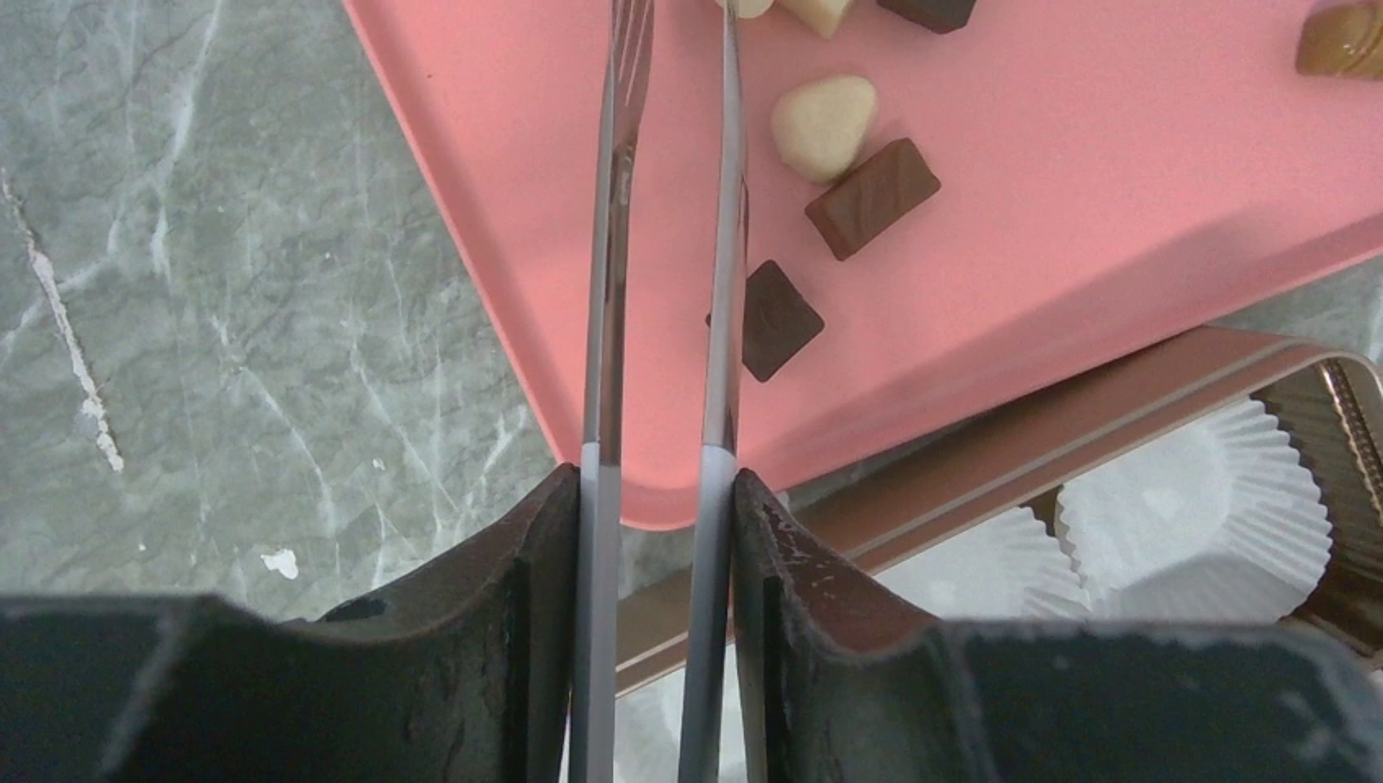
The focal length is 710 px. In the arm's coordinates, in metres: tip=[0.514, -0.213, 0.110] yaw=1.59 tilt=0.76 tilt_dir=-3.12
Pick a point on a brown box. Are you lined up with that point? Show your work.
Brown box: pixel (992, 468)
Spot straight below the gripper: (673, 416)
Gap right in the image ≈ 0.091 m
Gap up in the image ≈ -0.008 m
Image right, in the arm's axes = (cos(yaw), sin(yaw)) = (cos(1.59), sin(1.59)) = (-0.019, 1.000)
Image up, in the arm's axes = (-sin(yaw), cos(yaw)) = (-1.000, -0.019)
Move = gap right × image right + gap up × image up = 0.091 × (-0.019, 1.000) + (-0.008) × (-1.000, -0.019) = (0.006, 0.091) m
Goal = tip + move = (0.514, -0.213) + (0.006, 0.091) = (0.520, -0.122) m
Length of the move = √(0.006² + 0.091²) = 0.091 m
Lined up (within 0.02 m)? 0.091 ≥ 0.02, so no
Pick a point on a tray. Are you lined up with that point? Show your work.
Tray: pixel (1160, 170)
Spot straight below the gripper: (673, 416)
Gap right in the image ≈ 0.152 m
Gap up in the image ≈ 0.080 m
Image right, in the arm's axes = (cos(yaw), sin(yaw)) = (cos(1.59), sin(1.59)) = (-0.019, 1.000)
Image up, in the arm's axes = (-sin(yaw), cos(yaw)) = (-1.000, -0.019)
Move = gap right × image right + gap up × image up = 0.152 × (-0.019, 1.000) + 0.080 × (-1.000, -0.019) = (-0.083, 0.150) m
Goal = tip + move = (0.514, -0.213) + (-0.083, 0.150) = (0.431, -0.063) m
Length of the move = √((-0.083)² + 0.150²) = 0.171 m
Lined up (within 0.02 m)? 0.171 ≥ 0.02, so no
